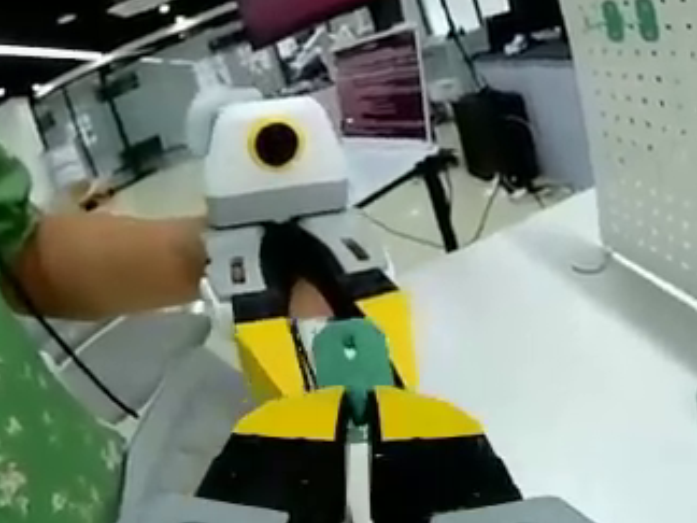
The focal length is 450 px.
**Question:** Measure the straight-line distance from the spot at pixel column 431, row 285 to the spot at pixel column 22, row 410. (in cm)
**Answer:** About 56.4 centimetres

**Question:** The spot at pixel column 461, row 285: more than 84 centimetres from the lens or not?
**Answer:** Nope

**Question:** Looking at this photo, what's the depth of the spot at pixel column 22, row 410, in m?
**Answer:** About 0.198 metres

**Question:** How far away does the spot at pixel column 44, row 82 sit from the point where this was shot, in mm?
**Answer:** About 4854 millimetres

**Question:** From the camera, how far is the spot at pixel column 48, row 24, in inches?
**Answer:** About 149.0 inches

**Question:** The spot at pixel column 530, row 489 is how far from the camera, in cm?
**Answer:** About 33.4 centimetres

